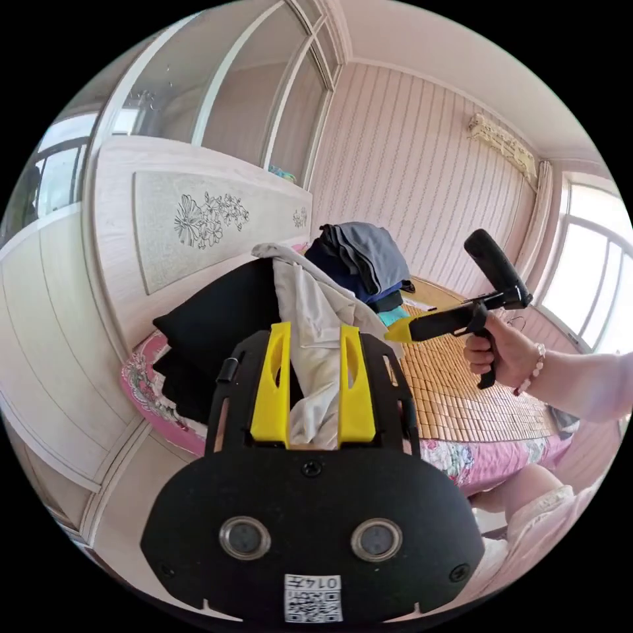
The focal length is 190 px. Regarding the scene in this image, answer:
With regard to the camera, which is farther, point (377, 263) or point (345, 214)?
point (345, 214)

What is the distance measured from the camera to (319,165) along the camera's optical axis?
177.5cm

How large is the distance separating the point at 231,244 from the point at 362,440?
1024 millimetres

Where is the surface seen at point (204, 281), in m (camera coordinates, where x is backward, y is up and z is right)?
(-0.733, 0.183, -0.513)

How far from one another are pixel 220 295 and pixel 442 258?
8.447 feet

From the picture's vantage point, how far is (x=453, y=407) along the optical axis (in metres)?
0.54

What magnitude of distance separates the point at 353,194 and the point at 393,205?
1.611 feet

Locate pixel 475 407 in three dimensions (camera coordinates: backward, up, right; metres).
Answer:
(-0.543, -0.342, 0.635)

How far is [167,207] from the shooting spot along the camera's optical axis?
0.43 m

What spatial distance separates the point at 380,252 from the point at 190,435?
2.801 feet

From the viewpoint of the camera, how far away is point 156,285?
488mm

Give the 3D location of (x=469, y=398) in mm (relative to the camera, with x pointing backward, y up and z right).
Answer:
(-579, -315, 625)

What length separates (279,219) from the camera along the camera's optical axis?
1340mm

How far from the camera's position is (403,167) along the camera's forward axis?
1.60 metres

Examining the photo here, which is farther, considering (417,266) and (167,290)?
(417,266)

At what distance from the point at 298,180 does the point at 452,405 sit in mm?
2404

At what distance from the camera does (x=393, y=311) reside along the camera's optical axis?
684mm

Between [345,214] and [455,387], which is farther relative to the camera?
[345,214]

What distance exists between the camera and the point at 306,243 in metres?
2.14

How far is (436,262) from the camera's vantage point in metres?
2.04

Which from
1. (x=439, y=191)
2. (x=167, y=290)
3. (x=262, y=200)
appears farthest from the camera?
(x=439, y=191)

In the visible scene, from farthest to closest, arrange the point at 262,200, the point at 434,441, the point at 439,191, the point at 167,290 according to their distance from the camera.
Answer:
the point at 439,191, the point at 262,200, the point at 167,290, the point at 434,441

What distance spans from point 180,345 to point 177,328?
0.02 meters
